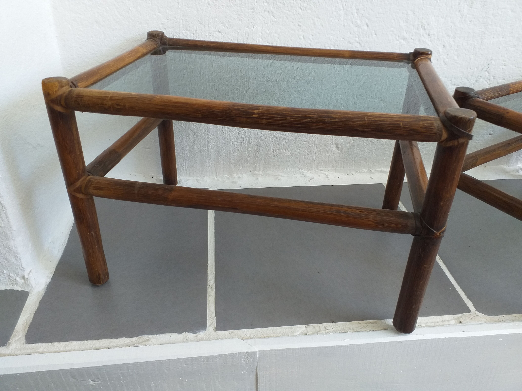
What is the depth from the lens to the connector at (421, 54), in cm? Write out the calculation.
Edges: (411, 54), (432, 53)
Real size parallel to the image plane ≈ 4.1 cm
Size in the image = sqrt((432 - 411)^2 + (54 - 53)^2) = 21 px
Focal length ≈ 410 px
Distance from the camera = focal length * real size / size in the image = 410 * 4.1 / 21 = 80.0 cm
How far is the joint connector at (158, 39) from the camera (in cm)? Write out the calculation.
Edges: (157, 30), (157, 55)
Real size parallel to the image plane ≈ 5.5 cm
Size in the image = 55 - 30 = 25 px
Distance from the camera = focal length * real size / size in the image = 410 * 5.5 / 25 = 90.2 cm
